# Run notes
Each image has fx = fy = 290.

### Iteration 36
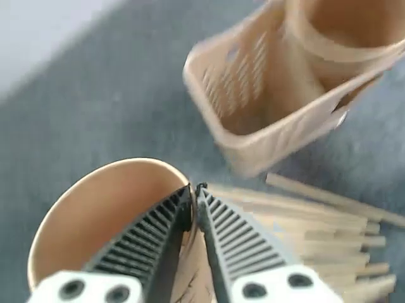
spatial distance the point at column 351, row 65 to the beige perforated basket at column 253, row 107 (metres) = 0.173

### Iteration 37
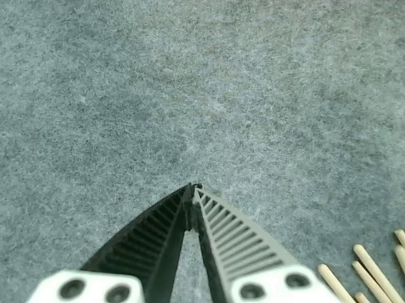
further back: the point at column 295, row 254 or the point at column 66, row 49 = point at column 66, row 49
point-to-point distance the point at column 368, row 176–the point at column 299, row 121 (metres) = 0.053
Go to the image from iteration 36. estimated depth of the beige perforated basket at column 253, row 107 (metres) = 0.332
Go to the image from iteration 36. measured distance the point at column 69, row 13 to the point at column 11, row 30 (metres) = 0.074
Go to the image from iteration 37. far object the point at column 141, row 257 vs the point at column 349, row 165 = point at column 349, row 165
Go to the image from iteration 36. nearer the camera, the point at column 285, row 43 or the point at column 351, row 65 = point at column 351, row 65
